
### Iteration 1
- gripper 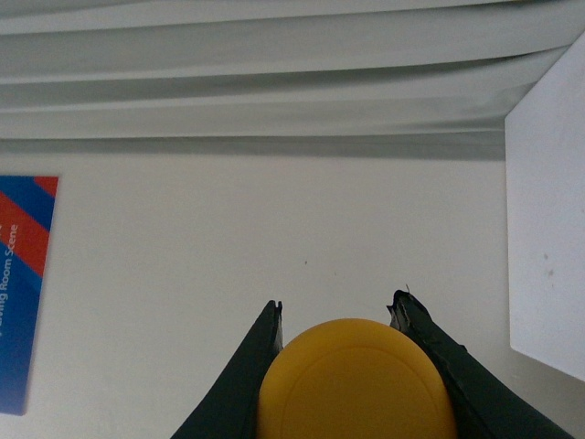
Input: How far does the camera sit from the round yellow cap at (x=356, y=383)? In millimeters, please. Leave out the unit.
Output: 64
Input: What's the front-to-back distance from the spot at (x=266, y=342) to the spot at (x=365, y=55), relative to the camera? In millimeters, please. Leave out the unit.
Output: 437
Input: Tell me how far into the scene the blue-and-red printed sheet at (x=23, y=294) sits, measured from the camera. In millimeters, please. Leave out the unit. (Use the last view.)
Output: 873

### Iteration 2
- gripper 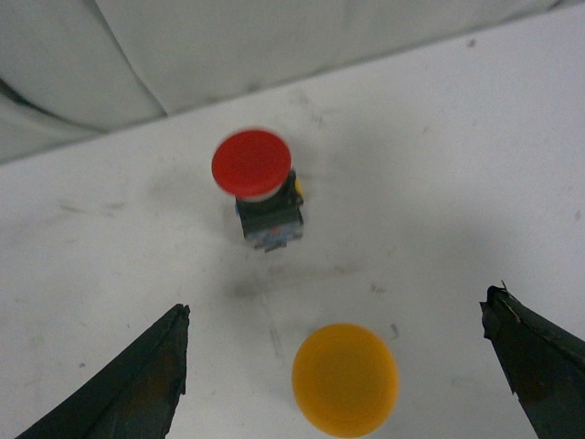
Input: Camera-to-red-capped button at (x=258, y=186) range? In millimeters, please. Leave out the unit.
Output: 167
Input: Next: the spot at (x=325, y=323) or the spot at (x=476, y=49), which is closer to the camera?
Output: spot at (x=325, y=323)
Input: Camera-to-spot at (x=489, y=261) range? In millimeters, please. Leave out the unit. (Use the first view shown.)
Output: 728

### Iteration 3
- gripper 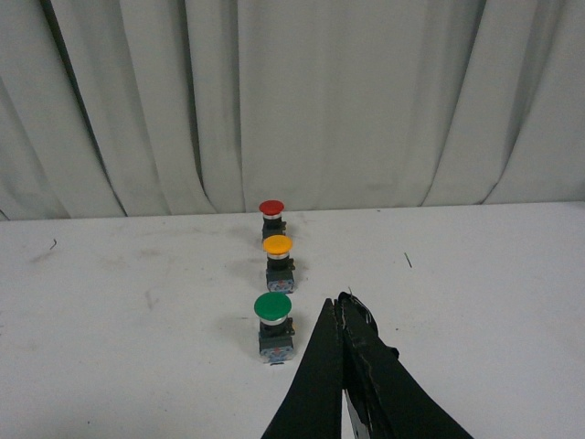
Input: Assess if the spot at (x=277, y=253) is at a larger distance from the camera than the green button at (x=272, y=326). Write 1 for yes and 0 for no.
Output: 1
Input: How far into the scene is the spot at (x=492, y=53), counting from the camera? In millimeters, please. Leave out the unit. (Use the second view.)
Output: 281

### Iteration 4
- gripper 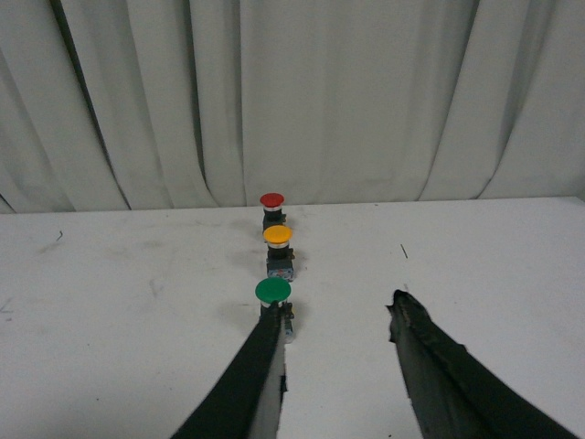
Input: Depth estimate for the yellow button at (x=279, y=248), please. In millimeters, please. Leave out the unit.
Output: 477
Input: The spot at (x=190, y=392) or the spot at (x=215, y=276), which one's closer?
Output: spot at (x=190, y=392)
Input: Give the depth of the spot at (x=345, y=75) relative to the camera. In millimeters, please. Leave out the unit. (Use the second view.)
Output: 285
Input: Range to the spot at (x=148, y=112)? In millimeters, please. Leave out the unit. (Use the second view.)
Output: 270
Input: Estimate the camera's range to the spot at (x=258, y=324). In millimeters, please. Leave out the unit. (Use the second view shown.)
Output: 212
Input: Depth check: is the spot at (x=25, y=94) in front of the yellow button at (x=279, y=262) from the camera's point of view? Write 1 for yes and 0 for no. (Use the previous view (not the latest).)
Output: 0
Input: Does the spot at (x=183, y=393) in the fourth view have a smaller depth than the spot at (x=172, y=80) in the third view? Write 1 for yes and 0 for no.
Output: 1
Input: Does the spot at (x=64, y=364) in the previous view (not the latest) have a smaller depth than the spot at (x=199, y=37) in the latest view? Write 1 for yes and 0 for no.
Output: 1
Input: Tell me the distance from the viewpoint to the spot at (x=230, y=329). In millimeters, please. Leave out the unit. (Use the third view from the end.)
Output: 213
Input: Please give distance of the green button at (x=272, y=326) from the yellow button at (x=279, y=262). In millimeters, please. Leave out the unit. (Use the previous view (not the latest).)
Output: 111
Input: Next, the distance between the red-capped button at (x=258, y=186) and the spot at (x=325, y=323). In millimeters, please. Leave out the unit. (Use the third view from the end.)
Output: 92
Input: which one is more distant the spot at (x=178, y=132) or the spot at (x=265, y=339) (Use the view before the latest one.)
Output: spot at (x=178, y=132)
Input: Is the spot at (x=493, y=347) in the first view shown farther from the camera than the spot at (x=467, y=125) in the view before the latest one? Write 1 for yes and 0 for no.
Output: 1
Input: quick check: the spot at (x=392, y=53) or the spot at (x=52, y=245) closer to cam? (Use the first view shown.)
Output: spot at (x=392, y=53)
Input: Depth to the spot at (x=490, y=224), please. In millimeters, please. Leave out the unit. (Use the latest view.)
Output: 629
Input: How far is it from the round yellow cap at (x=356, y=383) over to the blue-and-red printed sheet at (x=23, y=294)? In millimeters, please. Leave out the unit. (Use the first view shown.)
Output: 1057
